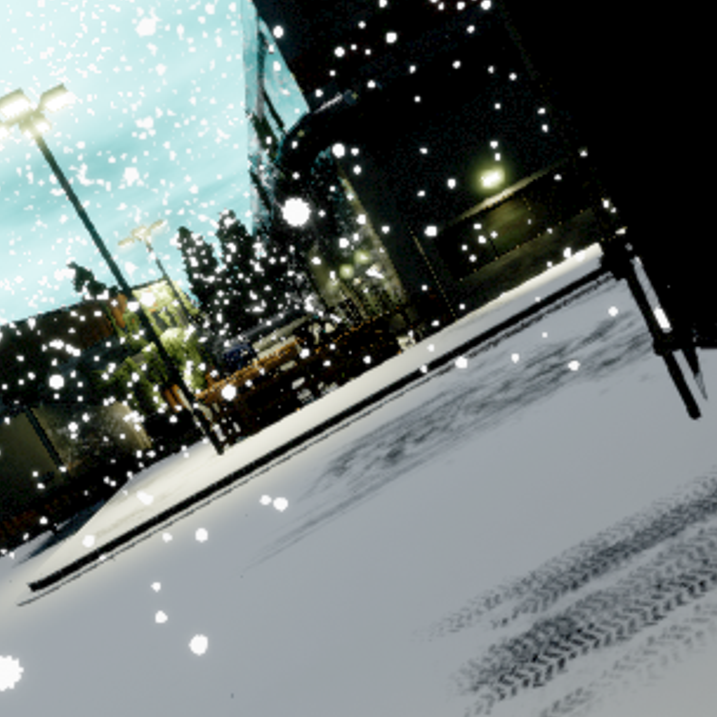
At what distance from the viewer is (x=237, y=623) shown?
7000 mm

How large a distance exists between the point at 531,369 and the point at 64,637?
7767 millimetres

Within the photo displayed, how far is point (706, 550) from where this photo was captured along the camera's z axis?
414cm

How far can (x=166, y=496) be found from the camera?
17.5 m

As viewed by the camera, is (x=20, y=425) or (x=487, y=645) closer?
(x=487, y=645)

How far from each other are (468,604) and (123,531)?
11.8 metres

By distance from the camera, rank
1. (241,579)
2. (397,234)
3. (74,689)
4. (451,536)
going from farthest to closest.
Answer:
(397,234) → (241,579) → (74,689) → (451,536)

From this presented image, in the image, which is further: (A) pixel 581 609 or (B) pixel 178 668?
(B) pixel 178 668

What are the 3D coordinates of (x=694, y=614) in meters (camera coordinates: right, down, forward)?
(1.65, 1.27, 3.63)

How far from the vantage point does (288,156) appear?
22.0m

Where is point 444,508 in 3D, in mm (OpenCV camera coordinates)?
(828, 1469, 7194)

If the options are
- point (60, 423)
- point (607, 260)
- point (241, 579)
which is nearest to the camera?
point (607, 260)

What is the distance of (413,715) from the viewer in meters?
3.97

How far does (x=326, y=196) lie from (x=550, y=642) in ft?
80.3

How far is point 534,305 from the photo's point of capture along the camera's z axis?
16.3 meters

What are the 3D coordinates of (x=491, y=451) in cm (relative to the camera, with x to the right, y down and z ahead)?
(145, 105, 820)

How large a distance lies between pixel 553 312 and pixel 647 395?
27.7ft

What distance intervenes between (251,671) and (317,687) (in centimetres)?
103

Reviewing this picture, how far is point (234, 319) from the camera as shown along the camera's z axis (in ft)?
259

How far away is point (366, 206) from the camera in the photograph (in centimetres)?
2205

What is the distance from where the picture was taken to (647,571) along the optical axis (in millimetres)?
4220

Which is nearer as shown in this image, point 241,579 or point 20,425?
point 241,579

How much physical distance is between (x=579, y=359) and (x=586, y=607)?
654cm
